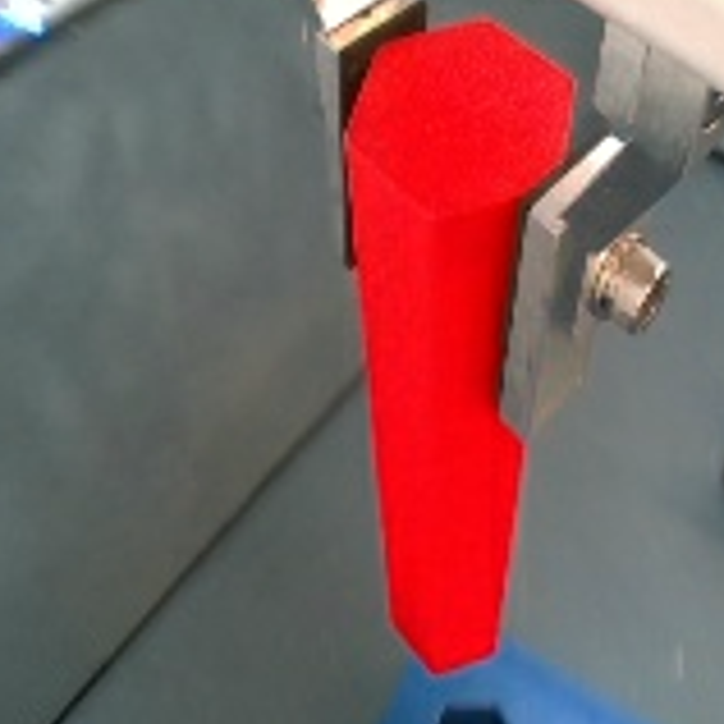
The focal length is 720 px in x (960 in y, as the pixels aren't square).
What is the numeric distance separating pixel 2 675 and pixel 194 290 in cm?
17.9

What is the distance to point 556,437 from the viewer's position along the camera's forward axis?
0.44 meters

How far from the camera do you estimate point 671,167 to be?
10.4 centimetres

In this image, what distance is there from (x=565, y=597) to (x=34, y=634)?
27.8 cm

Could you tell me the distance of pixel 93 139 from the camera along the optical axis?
1.294 ft

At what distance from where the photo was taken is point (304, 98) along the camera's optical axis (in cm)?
46.2

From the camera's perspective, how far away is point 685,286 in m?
0.51

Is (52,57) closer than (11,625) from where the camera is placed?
No

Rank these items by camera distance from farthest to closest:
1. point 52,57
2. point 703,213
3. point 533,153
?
point 703,213 → point 52,57 → point 533,153

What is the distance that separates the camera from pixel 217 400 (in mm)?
419

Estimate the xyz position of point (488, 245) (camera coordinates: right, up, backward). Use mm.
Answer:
(21, 15, -122)

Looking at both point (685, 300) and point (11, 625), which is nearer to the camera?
point (11, 625)

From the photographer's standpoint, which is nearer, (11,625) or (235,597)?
(11,625)

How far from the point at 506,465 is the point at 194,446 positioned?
275 mm

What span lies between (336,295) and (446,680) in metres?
0.21

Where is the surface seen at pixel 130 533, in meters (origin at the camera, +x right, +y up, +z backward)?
(-0.124, -0.070, -0.388)

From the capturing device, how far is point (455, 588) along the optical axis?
0.658 ft

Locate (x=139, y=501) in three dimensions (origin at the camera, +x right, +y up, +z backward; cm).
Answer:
(-12.0, -5.7, -39.2)

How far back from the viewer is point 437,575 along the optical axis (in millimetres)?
191

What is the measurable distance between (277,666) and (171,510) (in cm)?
8.8

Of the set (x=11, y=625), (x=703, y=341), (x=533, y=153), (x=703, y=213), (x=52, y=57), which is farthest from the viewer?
(x=703, y=213)

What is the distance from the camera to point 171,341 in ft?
1.34

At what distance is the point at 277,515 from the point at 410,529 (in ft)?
0.82
